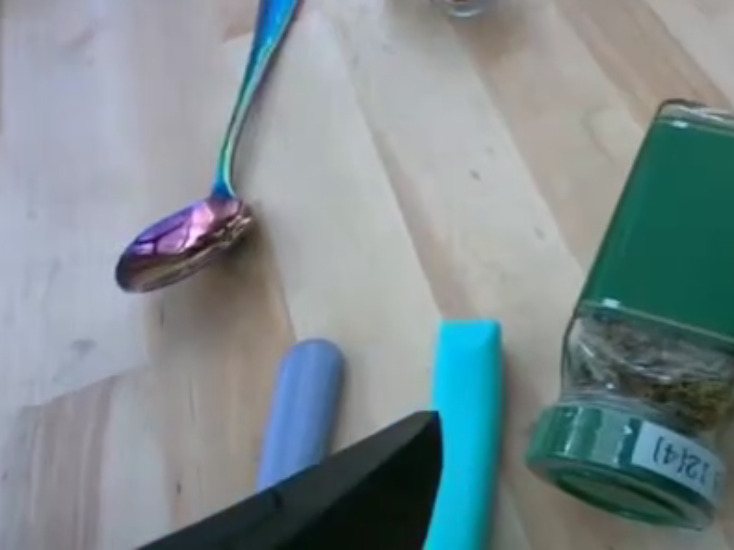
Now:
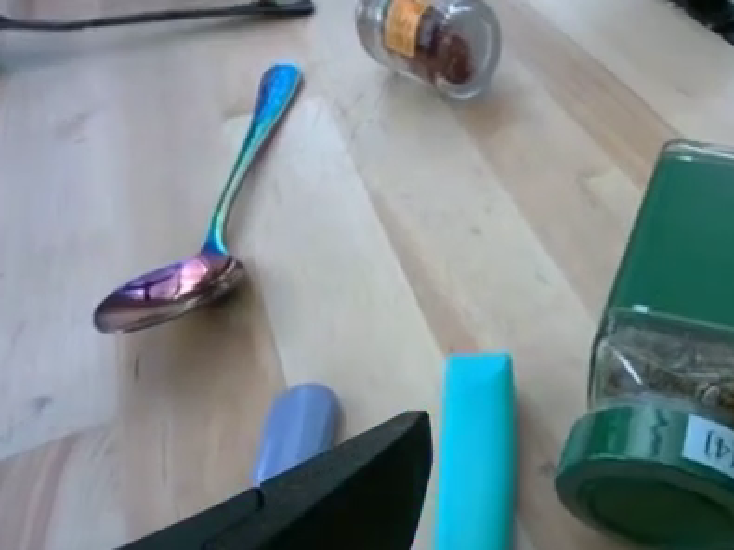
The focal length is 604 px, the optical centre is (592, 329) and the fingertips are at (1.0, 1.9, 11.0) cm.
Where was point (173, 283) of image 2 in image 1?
[182, 234]
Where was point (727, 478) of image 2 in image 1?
[672, 482]
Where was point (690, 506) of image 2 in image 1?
[642, 498]
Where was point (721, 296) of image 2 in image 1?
[693, 291]
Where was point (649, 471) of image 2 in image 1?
[602, 472]
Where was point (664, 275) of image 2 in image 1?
[637, 269]
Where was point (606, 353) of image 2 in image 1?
[576, 345]
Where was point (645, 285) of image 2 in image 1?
[618, 279]
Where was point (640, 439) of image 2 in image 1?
[596, 443]
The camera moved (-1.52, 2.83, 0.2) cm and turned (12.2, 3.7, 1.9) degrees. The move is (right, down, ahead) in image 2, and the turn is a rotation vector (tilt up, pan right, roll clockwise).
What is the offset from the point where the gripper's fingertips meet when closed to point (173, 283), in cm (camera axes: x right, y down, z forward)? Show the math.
Same point in image 1: (182, 234)
Lens distortion: small
With the camera's turn undone = (182, 234) rotated by (-12.2, -3.7, -1.9) degrees = (125, 377)
Disparity in y = 377 - 283 = 94 px
Pixels from centre = 377 - 329 = 48 px
Depth = (focal length * move down - pixels from centre * move ahead) / disparity = (604 * 2.83 - 48 * 0.2) / 94 = (1709.32 - 9.6) / 94 = 1699.72 / 94 = 18.1 cm
Right of the camera = (x - centre x) * depth / focal length = (173 - 592) * 18.1 / 604 = -12.6 cm
Down from the camera = (y - centre y) * depth / focal length = (283 - 329) * 18.1 / 604 = -1.4 cm
Offset = (right, down, depth) - fingertips = (-12.6, -1.4, 18.1) - (1.0, 1.9, 11.0) = (-13.6, -3.3, 7.1) cm
Would the fingertips close on that exact spot? no
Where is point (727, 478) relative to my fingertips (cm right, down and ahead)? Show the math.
Same point in image 1: (672, 482)
Lens distortion: small
With the camera's turn undone = (672, 482) rotated by (-12.2, -3.7, -1.9) degrees = (645, 625)
Disparity in y = 625 - 478 = 147 px
Pixels from centre = 625 - 329 = 296 px
Depth = (focal length * move down - pixels from centre * move ahead) / disparity = (604 * 2.83 - 296 * 0.2) / 147 = (1709.32 - 59.2) / 147 = 1650.12 / 147 = 11.2 cm
Right of the camera = (x - centre x) * depth / focal length = (727 - 592) * 11.2 / 604 = 2.5 cm
Down from the camera = (y - centre y) * depth / focal length = (478 - 329) * 11.2 / 604 = 2.8 cm
Offset = (right, down, depth) - fingertips = (2.5, 2.8, 11.2) - (1.0, 1.9, 11.0) = (1.5, 0.9, 0.2) cm
Would the fingertips close on that exact spot? yes
